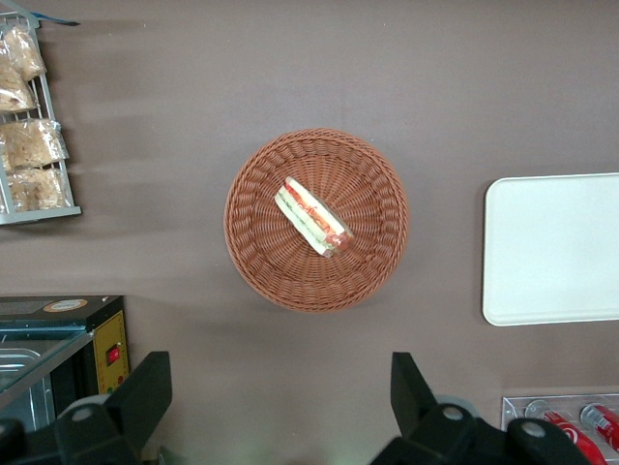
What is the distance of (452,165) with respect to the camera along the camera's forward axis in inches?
24.11

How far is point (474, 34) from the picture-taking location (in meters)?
0.58

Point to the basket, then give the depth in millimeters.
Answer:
[252,252], 594 millimeters

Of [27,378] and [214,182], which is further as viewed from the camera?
[214,182]

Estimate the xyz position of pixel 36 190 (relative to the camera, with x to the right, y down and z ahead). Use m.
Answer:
(-0.410, -0.070, 0.554)

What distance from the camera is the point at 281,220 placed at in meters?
0.61

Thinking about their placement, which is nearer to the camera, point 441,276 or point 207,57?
point 207,57

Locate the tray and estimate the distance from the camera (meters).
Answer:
[552,250], 0.634 meters

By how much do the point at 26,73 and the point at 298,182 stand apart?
16.26 inches

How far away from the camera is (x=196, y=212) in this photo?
0.62 metres

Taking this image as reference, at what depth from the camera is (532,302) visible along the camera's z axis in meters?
0.65

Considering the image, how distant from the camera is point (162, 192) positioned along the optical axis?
0.61 m

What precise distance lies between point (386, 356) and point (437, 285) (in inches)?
6.61

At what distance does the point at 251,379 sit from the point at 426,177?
458mm

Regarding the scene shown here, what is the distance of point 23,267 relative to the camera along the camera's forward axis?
0.62m

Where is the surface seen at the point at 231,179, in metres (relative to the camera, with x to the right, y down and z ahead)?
(-0.131, -0.094, 0.609)

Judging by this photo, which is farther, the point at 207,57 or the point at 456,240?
the point at 456,240

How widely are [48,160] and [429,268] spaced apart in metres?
0.62

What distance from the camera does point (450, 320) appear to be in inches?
25.75
